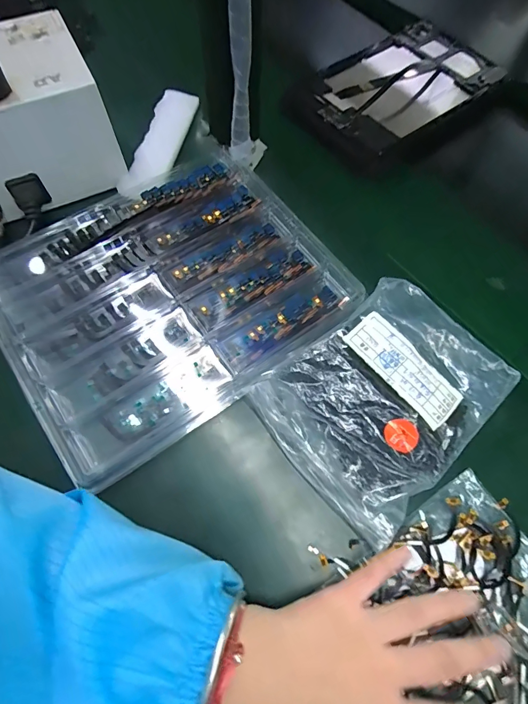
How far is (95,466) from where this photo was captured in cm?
27.9

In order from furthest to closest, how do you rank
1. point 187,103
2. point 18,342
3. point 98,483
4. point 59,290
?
1. point 187,103
2. point 59,290
3. point 18,342
4. point 98,483

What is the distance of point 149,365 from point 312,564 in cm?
18.9

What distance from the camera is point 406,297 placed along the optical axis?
0.335 m

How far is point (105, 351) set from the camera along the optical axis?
0.312 metres

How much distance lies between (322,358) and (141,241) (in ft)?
0.638

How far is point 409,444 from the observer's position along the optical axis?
0.957 ft

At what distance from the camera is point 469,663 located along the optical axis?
0.224 metres

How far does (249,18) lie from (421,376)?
315 mm

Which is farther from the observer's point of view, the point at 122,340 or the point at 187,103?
the point at 187,103

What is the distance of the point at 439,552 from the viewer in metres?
0.273

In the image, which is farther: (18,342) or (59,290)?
(59,290)

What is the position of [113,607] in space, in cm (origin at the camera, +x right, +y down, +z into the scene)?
(-7.4, 12.5, 19.2)

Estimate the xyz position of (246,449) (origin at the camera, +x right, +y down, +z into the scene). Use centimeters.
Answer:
(-1.4, 7.5, 30.2)

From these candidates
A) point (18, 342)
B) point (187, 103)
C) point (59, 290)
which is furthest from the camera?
point (187, 103)

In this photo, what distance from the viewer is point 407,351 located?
30.7cm

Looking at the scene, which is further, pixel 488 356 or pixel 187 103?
pixel 187 103

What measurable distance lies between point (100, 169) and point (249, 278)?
0.685ft

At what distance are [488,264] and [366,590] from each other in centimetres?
51.0

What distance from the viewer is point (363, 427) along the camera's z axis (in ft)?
0.977

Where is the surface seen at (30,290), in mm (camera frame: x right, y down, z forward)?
(-201, -53, 337)

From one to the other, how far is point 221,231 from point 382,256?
0.271 metres

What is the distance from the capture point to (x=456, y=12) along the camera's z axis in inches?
41.86
